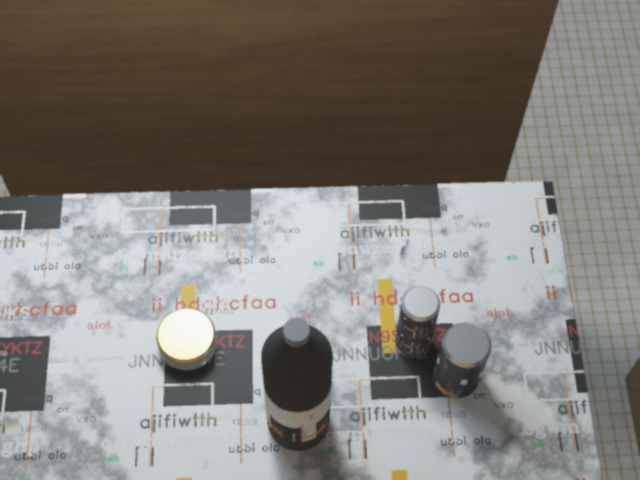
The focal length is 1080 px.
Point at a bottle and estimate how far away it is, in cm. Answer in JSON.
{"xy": [297, 384], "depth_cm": 128.4}
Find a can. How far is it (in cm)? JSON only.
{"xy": [417, 321], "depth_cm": 144.9}
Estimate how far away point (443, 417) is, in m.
1.518
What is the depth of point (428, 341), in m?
1.522
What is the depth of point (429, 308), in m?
1.451
